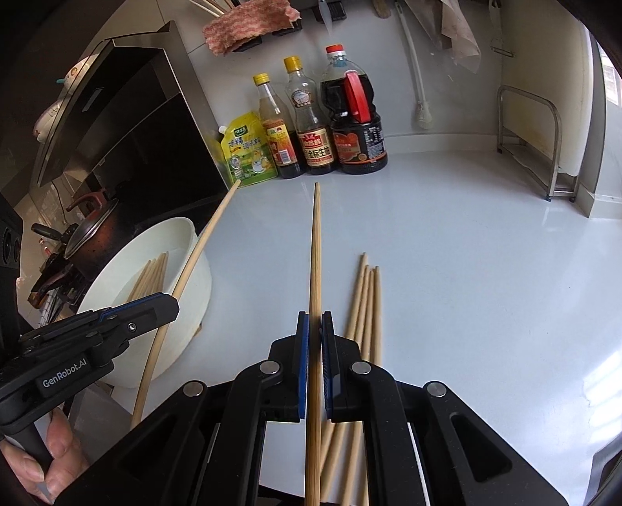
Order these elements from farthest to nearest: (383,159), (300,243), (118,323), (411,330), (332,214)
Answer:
(383,159)
(332,214)
(300,243)
(411,330)
(118,323)

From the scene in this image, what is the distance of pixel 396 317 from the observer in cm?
21.3

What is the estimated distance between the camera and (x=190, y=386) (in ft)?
0.205

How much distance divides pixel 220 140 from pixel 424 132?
0.484 m

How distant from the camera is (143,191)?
605 mm

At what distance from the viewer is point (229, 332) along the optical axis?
0.254 metres

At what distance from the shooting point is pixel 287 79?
42.4 cm

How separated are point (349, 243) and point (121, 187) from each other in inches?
30.72

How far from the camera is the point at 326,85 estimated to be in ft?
1.162

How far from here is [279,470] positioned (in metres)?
0.132

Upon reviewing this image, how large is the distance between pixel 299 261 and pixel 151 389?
25.6 cm

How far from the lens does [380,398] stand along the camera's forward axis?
0.061 metres

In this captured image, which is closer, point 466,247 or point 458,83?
point 466,247

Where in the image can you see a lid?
[92,233]

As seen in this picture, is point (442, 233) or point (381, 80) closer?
point (442, 233)

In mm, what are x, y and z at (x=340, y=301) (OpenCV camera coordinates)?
(31, 50, 245)

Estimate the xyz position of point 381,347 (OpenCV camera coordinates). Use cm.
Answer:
(6.2, 8.2, 19.4)

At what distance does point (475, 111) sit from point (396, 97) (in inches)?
7.19
